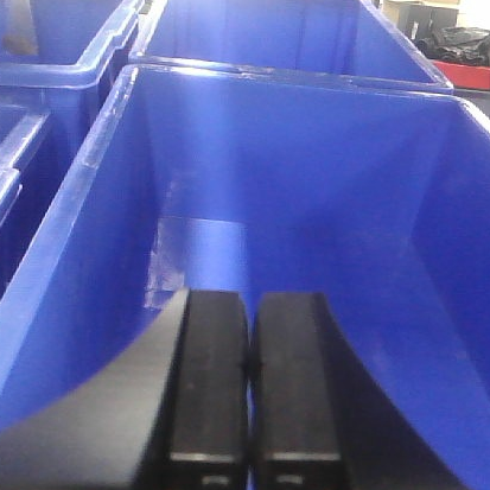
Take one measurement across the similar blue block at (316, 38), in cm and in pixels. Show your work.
Real size ≈ 34.1 cm
Endpoints: (146, 19), (415, 49)
Apparent size = √((415 - 146)² + (49 - 19)²) = 271 px
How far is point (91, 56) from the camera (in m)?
0.51
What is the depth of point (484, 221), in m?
0.51
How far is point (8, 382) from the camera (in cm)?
23.2
